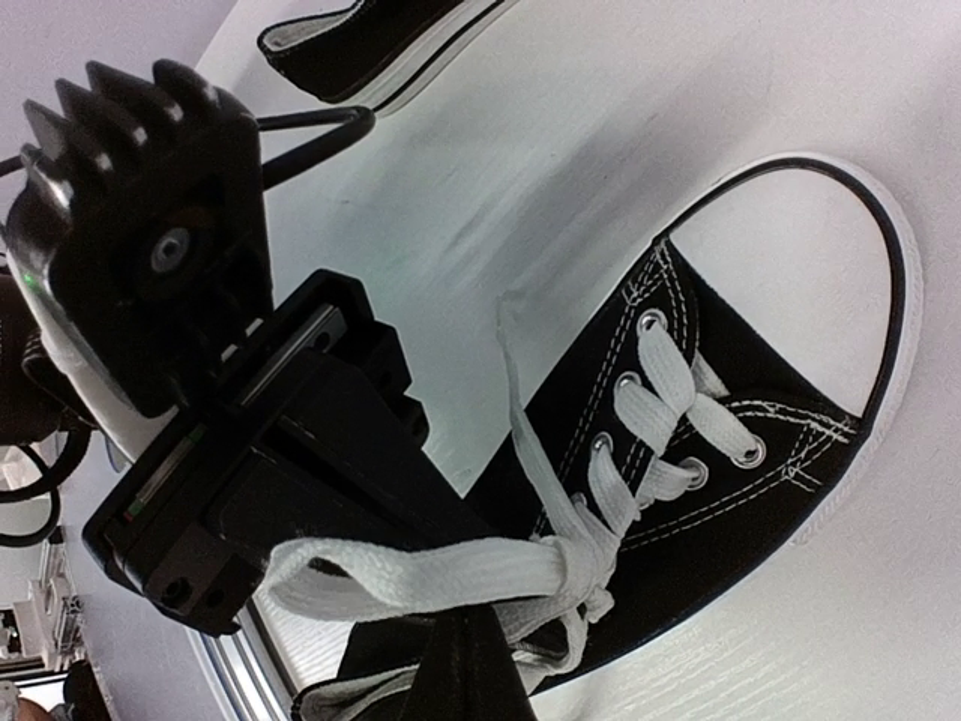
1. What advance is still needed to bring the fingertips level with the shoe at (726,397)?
Looking down the gripper's axis, the fingertips are behind the shoe at (726,397) by 36 mm.
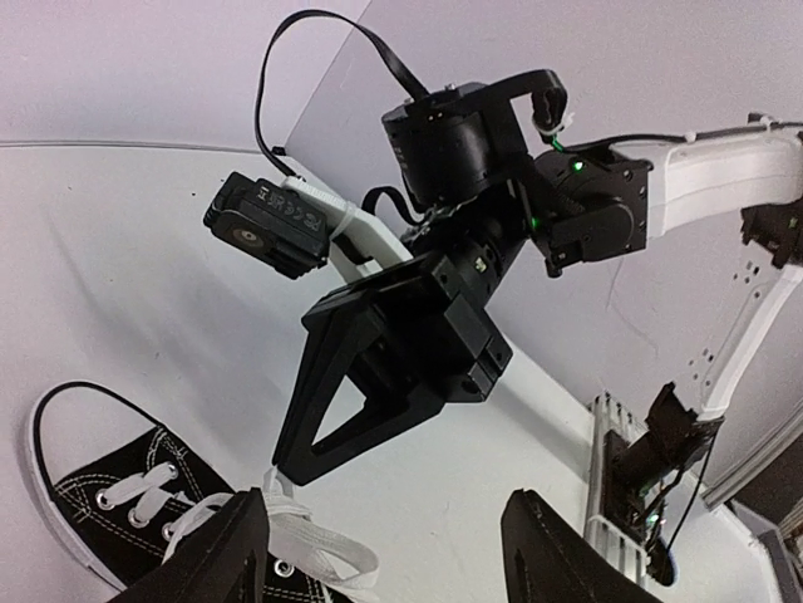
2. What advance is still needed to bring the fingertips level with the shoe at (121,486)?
Looking down the gripper's axis, the fingertips are behind the shoe at (121,486) by 36 mm.
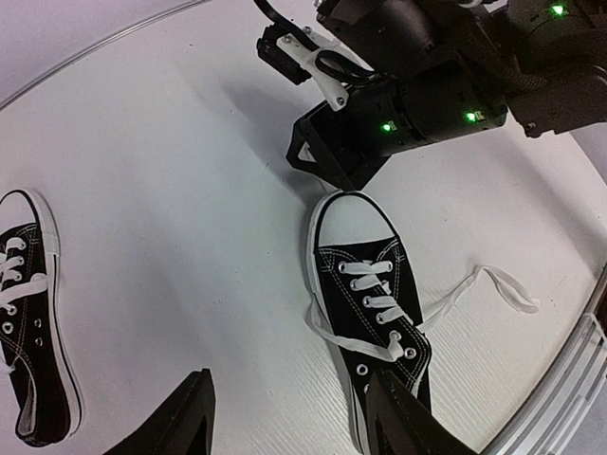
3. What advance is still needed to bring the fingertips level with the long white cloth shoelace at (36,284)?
Looking down the gripper's axis, the fingertips are behind the long white cloth shoelace at (36,284) by 93 mm.
